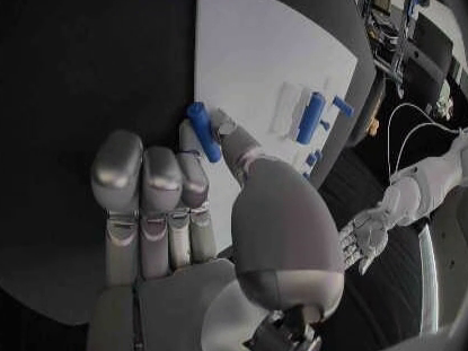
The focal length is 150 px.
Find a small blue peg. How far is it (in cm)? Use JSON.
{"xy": [202, 132], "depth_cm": 13.0}
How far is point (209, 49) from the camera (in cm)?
10.0
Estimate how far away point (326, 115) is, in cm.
26.3
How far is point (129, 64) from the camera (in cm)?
8.1
